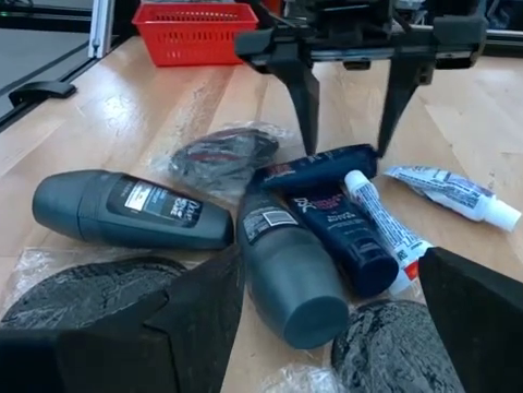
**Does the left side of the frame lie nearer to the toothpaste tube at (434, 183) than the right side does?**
no

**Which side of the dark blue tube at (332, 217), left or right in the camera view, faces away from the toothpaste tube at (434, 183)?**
left

